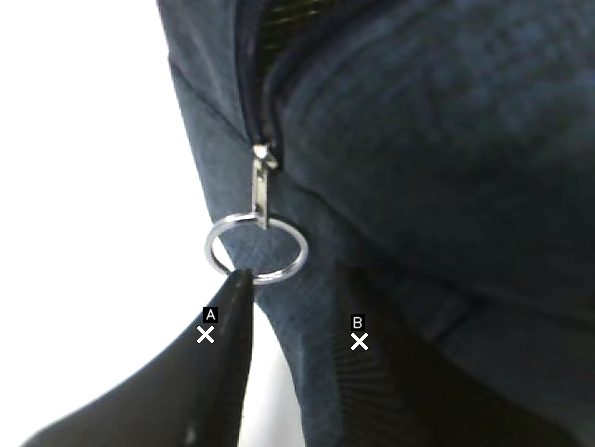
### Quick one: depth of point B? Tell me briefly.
Roughly 93 mm.

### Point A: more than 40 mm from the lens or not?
Yes.

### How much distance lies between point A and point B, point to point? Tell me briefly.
31 mm or so.

